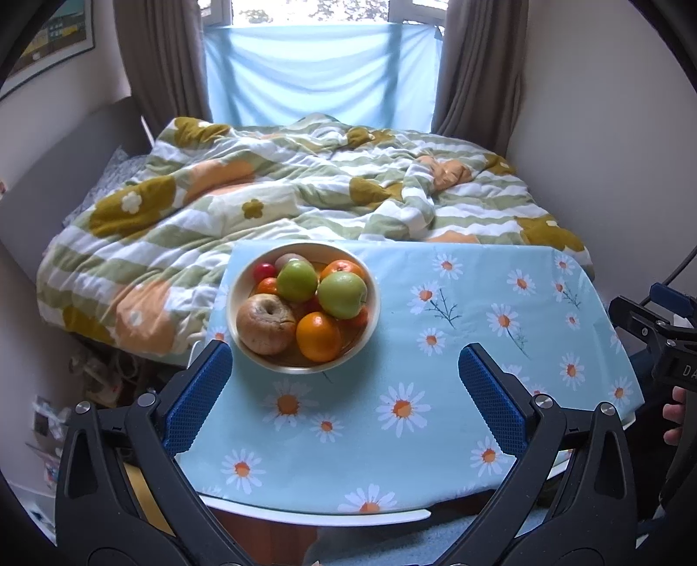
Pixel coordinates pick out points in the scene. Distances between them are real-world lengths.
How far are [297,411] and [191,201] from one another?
0.763 meters

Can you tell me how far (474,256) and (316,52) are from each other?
53.79 inches

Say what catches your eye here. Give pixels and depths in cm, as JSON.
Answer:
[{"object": "wrinkled brown apple", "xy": [266, 323], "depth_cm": 26.9}, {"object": "bowl", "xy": [304, 307], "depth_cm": 31.9}, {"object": "tabletop", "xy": [436, 392], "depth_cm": 29.0}]

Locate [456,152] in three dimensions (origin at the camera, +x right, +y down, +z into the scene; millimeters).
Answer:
(510, -529, 1095)

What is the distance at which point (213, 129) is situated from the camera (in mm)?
856

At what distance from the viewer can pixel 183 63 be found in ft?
2.839

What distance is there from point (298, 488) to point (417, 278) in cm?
33.5

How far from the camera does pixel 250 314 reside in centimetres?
27.3

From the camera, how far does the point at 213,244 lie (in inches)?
27.70

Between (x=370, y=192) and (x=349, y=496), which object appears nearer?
(x=349, y=496)

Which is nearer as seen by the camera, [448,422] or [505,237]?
[448,422]

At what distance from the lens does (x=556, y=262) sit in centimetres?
43.6

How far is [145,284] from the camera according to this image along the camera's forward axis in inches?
23.32

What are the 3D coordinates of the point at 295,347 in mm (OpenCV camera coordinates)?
(-61, 96, 306)

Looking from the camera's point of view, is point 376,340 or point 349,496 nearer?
point 349,496

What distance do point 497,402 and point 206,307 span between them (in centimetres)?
60.5

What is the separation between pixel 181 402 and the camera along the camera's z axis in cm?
6.6

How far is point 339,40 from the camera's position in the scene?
1.050 metres
